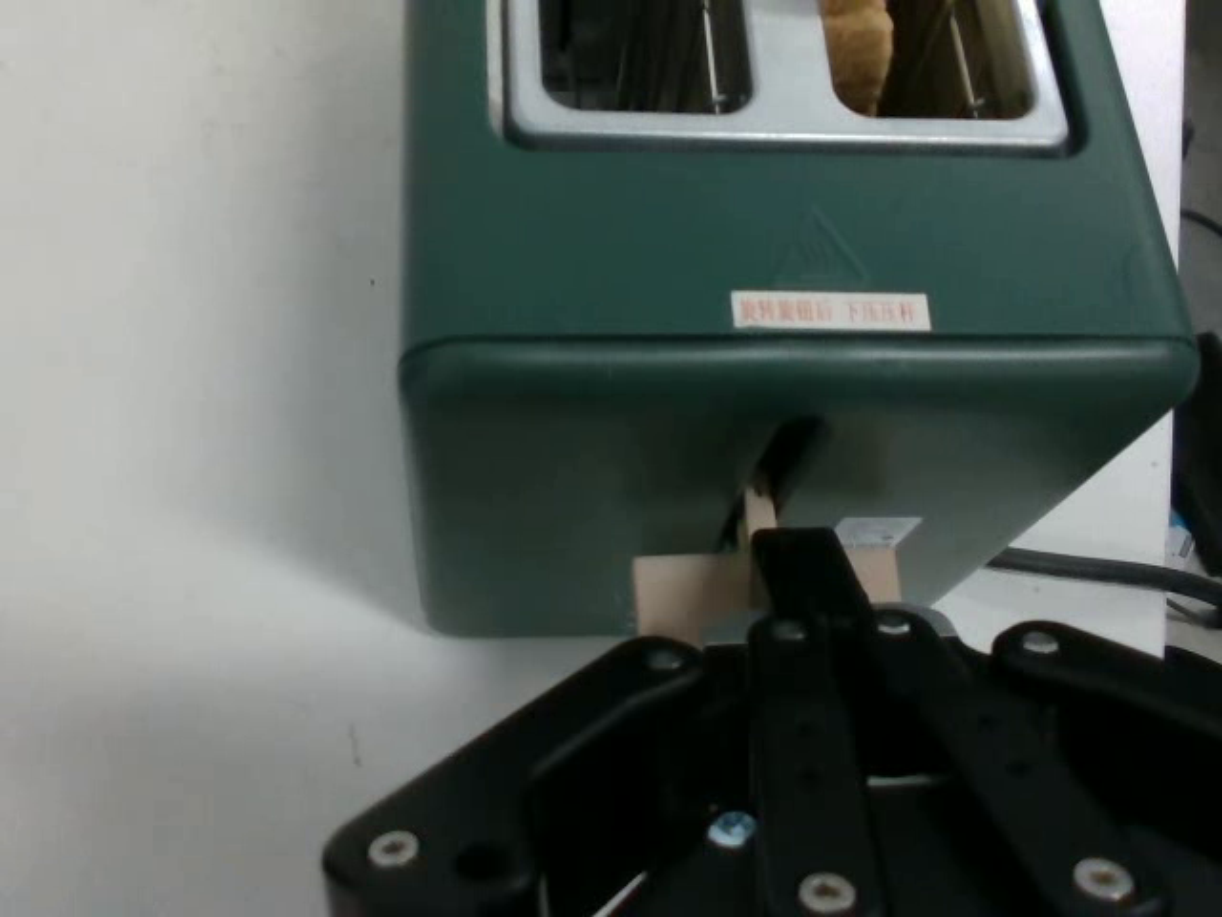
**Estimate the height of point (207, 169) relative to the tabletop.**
0.0 centimeters.

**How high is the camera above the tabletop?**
30.5 centimeters.

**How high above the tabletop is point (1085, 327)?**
15.9 centimeters.

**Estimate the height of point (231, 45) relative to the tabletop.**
0.0 centimeters.

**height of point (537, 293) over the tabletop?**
15.9 centimeters.

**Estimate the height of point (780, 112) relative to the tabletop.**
15.9 centimeters.

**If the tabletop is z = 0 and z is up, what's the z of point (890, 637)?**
16.4 centimeters.

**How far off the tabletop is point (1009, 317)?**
15.9 centimeters.

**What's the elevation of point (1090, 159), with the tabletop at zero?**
15.9 centimeters.

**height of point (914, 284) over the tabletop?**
15.9 centimeters.

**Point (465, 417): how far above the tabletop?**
14.8 centimeters.

